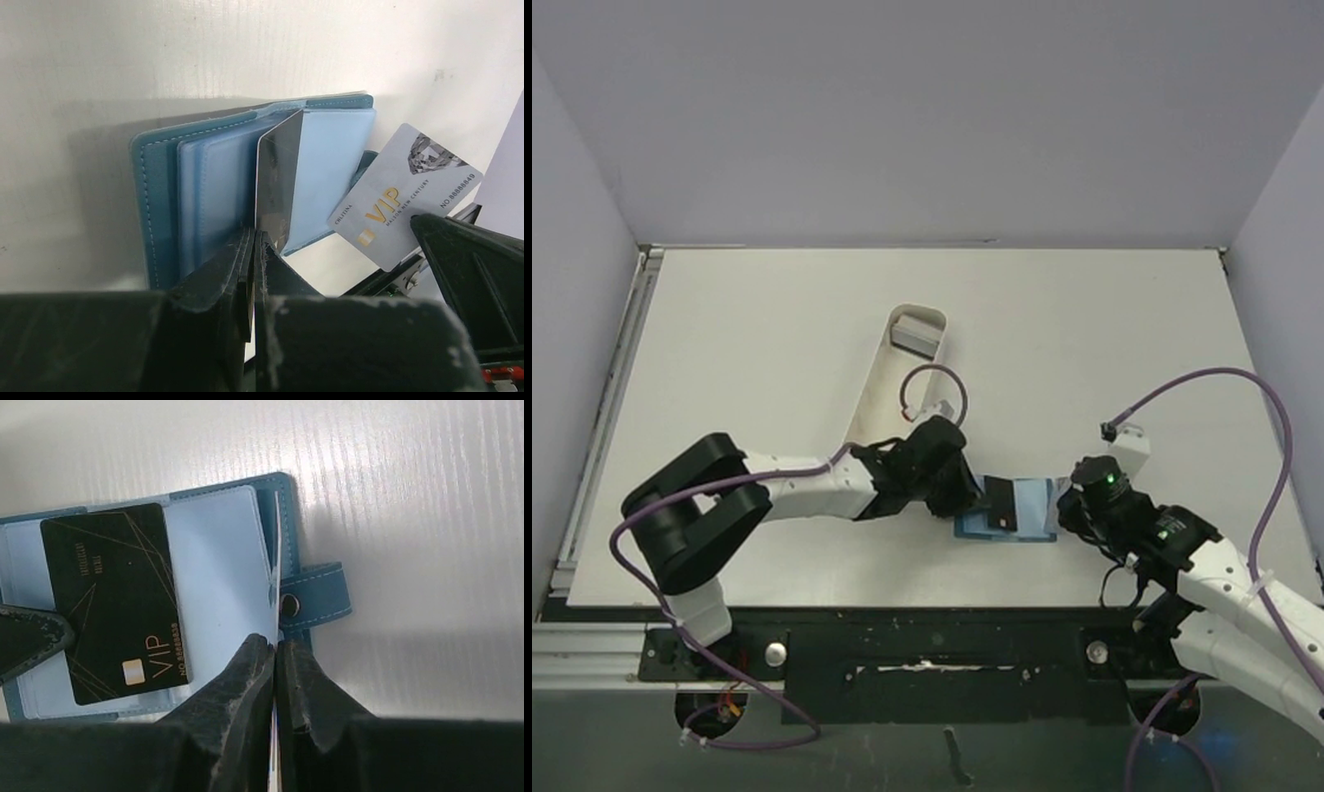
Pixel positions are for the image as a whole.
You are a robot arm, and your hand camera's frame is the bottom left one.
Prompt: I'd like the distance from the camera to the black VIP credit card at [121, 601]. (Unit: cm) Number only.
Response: 21.1

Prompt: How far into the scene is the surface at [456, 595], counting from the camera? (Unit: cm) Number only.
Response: 17.9

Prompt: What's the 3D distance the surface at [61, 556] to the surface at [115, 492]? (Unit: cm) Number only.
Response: 4.0

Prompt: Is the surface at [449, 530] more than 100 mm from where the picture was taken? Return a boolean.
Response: True

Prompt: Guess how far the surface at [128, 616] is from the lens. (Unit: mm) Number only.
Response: 212

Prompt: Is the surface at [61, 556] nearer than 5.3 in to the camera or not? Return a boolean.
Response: False

